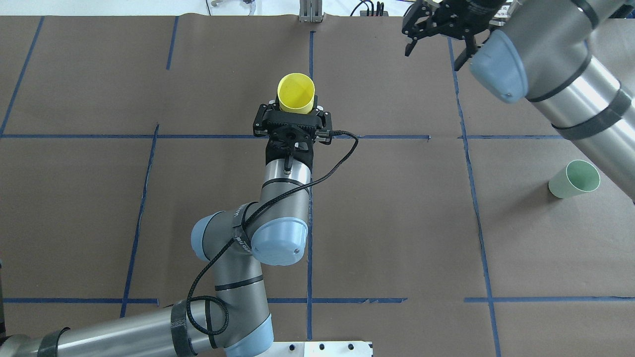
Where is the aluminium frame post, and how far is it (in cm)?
(310, 11), 99.0 cm
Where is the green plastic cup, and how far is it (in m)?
(579, 176), 0.821 m
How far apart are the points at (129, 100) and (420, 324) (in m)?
0.915
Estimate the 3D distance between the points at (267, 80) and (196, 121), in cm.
22.2
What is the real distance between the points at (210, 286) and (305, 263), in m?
0.217
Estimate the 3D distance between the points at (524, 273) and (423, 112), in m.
0.456
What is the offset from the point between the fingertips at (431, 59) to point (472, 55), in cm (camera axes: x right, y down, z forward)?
5.4, 0.7, -3.7
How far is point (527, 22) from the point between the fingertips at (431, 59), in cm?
24.6
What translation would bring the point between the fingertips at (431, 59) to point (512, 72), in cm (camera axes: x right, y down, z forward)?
1.1, 9.3, -23.0
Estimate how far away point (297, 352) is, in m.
0.708
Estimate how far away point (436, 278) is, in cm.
77.5
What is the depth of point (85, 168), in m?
0.859
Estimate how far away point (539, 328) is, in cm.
74.2
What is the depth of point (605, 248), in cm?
80.2
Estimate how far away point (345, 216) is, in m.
0.824
